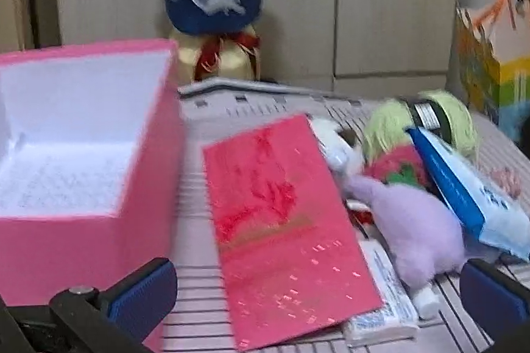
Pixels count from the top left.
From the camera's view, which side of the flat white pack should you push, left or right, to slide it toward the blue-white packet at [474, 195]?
left
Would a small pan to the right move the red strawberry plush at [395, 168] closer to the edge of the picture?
no
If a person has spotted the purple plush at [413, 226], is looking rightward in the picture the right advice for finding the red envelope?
no
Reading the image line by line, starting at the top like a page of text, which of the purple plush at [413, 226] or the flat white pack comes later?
the flat white pack
